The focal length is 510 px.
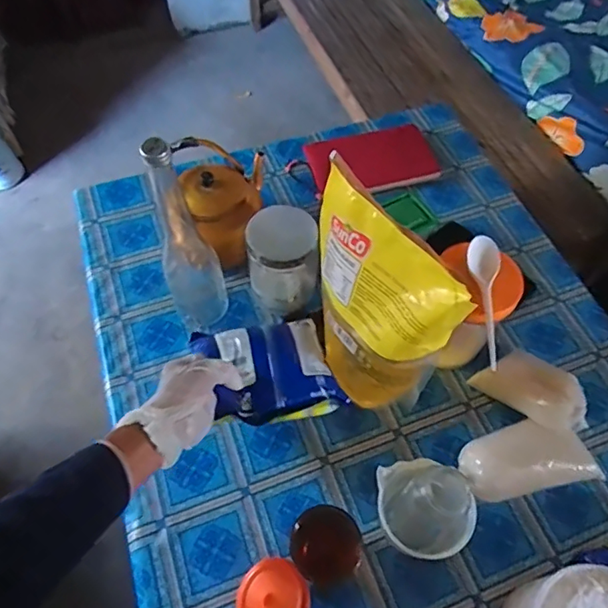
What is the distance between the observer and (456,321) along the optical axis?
45.6cm

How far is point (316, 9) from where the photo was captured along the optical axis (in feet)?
5.093

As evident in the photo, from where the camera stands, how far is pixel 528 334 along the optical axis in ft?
2.280

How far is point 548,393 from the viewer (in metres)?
0.580

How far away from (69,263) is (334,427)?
1.133 meters

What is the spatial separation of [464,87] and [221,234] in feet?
3.241

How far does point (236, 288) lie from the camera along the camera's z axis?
29.01 inches

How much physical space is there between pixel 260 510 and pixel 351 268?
293 millimetres

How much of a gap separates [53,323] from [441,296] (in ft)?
4.224

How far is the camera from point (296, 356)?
1.992 ft

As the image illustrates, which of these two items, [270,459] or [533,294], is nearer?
[270,459]

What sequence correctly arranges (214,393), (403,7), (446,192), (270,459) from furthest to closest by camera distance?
1. (403,7)
2. (446,192)
3. (270,459)
4. (214,393)

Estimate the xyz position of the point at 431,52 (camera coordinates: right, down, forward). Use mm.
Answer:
(353, -694, 1416)

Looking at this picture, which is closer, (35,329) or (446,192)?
(446,192)

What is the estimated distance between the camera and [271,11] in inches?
81.24

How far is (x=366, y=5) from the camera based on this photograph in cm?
153.1

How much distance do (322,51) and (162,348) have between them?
3.740 feet

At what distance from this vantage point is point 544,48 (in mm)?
1344

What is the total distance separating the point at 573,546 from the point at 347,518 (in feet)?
0.878

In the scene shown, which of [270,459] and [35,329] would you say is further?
[35,329]

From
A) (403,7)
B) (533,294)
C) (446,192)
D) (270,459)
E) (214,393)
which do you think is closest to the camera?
(214,393)

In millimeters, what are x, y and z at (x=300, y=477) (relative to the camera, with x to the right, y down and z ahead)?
(-4, 204, 605)

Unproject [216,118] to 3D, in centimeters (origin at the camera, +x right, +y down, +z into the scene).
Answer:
(-30.2, -63.6, 175.8)
